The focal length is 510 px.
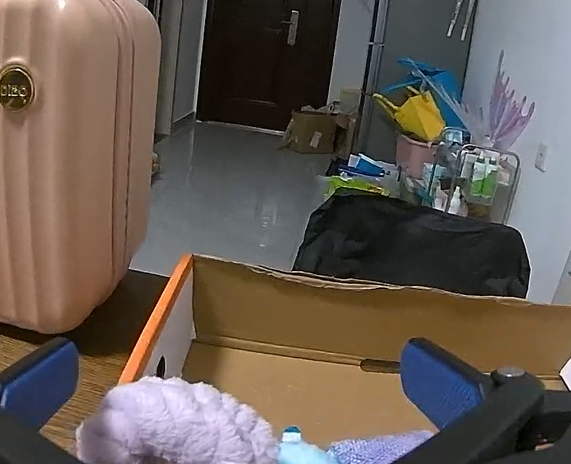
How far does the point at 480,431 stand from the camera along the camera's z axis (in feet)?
0.250

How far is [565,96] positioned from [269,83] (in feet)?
10.823

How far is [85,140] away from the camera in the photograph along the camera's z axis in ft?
0.878

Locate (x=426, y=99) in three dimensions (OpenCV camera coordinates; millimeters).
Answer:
(678, -622, 2300)

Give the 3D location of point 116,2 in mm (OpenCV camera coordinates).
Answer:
(-103, -143, 281)

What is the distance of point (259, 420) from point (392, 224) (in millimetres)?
933

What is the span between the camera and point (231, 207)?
8.927 feet

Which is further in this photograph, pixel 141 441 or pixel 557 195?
pixel 557 195

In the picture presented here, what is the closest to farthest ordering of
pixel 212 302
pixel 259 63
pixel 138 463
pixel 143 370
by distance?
1. pixel 138 463
2. pixel 143 370
3. pixel 212 302
4. pixel 259 63

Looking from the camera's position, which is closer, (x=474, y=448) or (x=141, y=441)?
(x=474, y=448)

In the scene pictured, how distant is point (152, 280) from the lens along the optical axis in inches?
16.66

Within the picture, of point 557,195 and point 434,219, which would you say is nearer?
point 434,219

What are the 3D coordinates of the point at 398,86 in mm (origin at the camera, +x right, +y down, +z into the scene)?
(570, -713, 2409)

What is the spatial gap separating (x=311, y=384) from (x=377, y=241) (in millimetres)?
761

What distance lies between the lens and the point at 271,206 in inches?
110.34

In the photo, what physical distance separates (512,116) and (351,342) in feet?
5.912

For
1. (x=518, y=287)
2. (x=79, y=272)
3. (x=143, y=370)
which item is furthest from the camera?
(x=518, y=287)

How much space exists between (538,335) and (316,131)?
12.074ft

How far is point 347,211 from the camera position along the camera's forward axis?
1.069m

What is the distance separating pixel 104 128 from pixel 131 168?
6.2cm

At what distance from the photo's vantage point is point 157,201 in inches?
104.52

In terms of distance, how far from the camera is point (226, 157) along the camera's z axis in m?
3.560

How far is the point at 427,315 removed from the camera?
0.342 meters
